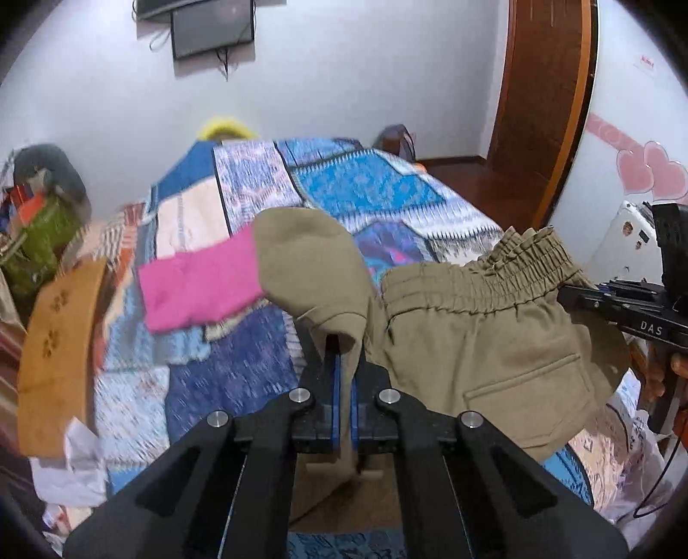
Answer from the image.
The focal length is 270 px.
[request] How far into the scene is the surface at <450, 242>, counting from the camera in millimeters? Number only.
[reply] 389
[request] How far is the surface at <420, 244> from me, looking through this camera in millimeters? Number only.
[reply] 360
[request] Please compare the surface at <182, 141> and the surface at <379, 195> and say which is nearer to the camera.
[reply] surface at <379, 195>
[request] How far is the surface at <183, 400> from me, looking through this camera in millimeters? Number only.
[reply] 247
